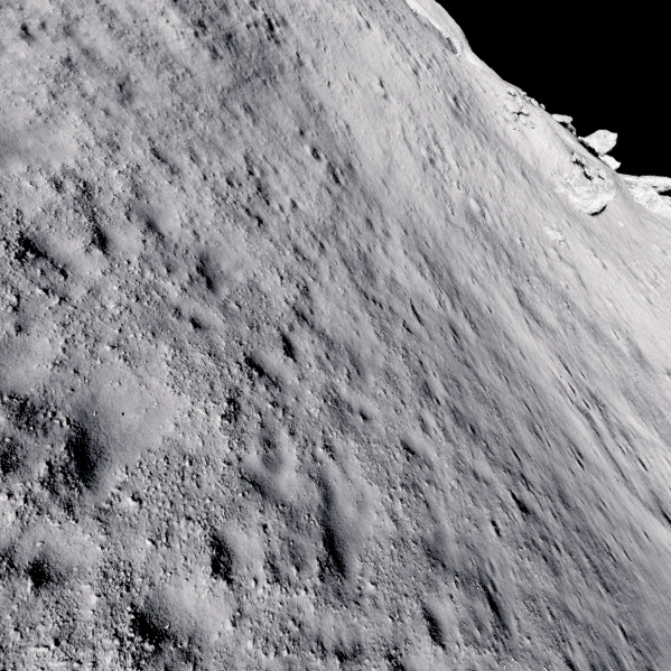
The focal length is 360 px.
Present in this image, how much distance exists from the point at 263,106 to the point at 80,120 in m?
6.87

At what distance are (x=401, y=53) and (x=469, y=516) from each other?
3206 centimetres

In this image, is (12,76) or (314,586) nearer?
(314,586)

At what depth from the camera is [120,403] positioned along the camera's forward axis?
5.33 meters

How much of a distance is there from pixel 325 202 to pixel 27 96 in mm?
7825

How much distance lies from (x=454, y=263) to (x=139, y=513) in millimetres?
15624

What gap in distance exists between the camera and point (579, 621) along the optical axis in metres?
8.67

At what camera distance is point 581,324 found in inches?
877

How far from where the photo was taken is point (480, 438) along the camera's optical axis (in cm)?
1049

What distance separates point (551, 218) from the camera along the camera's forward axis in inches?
1158

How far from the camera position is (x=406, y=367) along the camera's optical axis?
10.2 meters

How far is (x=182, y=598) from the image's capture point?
4547 millimetres

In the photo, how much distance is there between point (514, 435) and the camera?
38.6ft

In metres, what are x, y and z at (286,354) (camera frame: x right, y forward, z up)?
(-1.08, 7.80, -0.41)

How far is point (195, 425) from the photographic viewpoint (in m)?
5.80

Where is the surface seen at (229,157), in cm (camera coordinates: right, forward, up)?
(-309, 1035, 517)

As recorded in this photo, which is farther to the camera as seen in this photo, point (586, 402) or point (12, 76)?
point (586, 402)

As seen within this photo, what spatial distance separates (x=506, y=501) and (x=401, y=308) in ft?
20.4

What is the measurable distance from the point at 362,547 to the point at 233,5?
20087 millimetres

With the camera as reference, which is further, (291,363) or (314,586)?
(291,363)

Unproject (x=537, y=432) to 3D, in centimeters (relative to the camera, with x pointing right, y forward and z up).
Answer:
(711, 1275, -344)

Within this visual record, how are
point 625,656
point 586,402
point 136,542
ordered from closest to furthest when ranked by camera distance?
point 136,542
point 625,656
point 586,402

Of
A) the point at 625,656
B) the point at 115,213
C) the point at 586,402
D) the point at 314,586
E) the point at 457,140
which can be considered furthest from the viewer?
the point at 457,140
